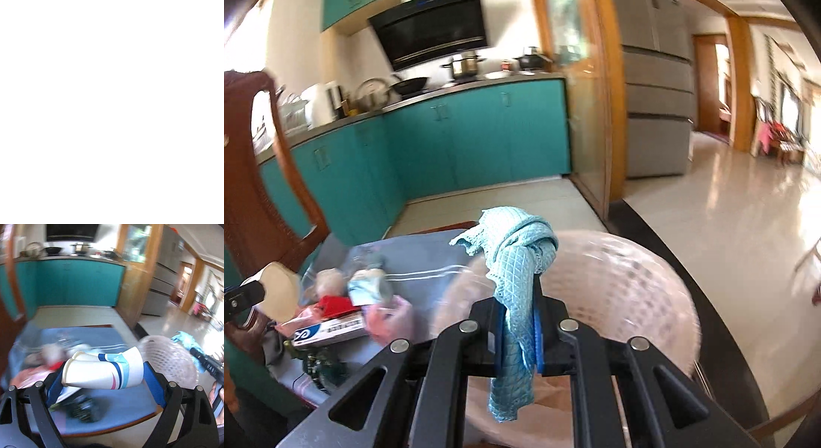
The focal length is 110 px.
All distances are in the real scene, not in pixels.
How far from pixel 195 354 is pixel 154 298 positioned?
1.716 m

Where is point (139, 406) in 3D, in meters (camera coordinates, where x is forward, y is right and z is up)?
(0.225, 0.075, -0.182)

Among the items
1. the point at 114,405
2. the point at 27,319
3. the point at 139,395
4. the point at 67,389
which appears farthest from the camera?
the point at 27,319

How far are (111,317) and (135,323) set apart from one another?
0.397m

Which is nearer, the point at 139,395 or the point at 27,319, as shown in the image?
the point at 139,395

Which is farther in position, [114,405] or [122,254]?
[122,254]

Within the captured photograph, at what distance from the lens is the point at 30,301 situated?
0.944m

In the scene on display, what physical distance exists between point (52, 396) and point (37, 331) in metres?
0.390

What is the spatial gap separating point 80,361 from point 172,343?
0.450 metres

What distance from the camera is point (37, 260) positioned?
2.720ft

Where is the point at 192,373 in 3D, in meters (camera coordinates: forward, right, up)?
(0.315, 0.329, -0.148)

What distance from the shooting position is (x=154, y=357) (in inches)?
18.73

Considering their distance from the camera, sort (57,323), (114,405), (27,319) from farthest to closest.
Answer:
(57,323)
(27,319)
(114,405)

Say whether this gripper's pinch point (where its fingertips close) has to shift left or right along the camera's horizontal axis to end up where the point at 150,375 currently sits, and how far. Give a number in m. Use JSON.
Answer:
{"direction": "right", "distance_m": 0.045}

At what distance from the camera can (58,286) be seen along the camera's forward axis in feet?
4.015

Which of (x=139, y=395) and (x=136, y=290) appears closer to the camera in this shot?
(x=139, y=395)

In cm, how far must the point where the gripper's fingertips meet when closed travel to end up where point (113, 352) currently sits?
23.7

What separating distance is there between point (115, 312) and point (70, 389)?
1569 millimetres

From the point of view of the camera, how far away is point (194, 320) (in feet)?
9.429

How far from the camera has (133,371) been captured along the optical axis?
0.107 m

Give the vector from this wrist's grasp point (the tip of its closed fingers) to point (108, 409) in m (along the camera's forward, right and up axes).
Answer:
(0.079, 0.003, -0.143)

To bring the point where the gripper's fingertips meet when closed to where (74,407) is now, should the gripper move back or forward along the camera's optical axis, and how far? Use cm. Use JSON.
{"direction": "forward", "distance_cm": 4.8}

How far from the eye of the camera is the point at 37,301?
1.204 metres

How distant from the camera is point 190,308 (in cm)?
317.4

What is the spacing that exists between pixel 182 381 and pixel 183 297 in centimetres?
433.3

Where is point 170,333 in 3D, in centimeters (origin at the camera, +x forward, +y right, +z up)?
(158.7, 99.3, 4.0)

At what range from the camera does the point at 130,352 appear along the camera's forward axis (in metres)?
0.120
